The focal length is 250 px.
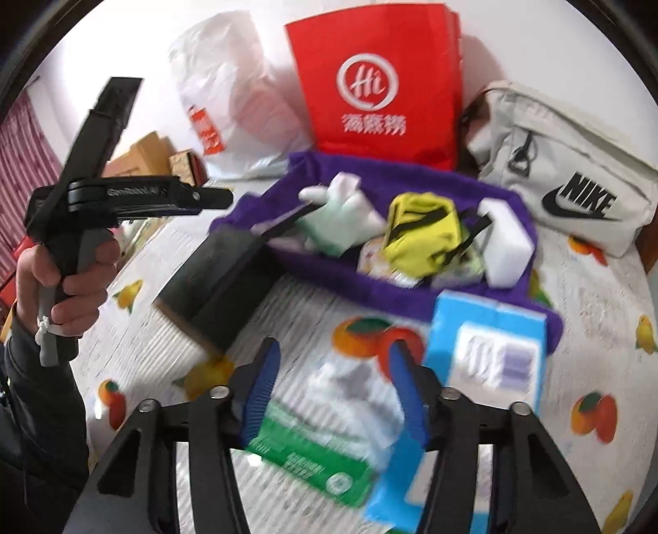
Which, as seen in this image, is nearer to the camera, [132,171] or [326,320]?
[326,320]

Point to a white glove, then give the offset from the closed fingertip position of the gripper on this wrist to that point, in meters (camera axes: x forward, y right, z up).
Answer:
(346, 214), offset (0.152, 0.012, 0.110)

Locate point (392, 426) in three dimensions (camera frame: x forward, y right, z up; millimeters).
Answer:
(167, 44, -113)

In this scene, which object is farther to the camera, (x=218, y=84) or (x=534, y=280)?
(x=218, y=84)

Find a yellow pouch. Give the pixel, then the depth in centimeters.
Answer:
(419, 234), 20.6 centimeters

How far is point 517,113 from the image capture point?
0.200 meters

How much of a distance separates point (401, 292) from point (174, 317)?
7.70 inches

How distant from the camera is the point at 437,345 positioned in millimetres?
143

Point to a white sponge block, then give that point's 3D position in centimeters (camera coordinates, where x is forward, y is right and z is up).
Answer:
(510,246), at (17.2, 14.6, 2.7)

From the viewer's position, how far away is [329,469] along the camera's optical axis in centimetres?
14.9

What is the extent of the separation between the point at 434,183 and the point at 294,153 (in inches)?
8.88

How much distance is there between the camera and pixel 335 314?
23.7 centimetres

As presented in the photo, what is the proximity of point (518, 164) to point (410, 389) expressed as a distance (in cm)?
31.5

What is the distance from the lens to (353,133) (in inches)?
13.20

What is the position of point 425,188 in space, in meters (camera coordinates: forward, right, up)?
(0.320, 0.127, 0.126)

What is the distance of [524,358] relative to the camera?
0.401 feet

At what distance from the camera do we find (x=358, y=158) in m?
0.348

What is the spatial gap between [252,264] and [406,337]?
0.505 ft

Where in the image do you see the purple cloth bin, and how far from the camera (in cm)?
(411, 295), 19.7 cm

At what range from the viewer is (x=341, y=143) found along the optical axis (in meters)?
0.363

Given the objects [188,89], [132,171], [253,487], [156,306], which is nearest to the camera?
[253,487]

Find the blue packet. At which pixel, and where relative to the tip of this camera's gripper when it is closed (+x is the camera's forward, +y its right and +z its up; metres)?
(490,353), offset (0.001, 0.095, -0.010)
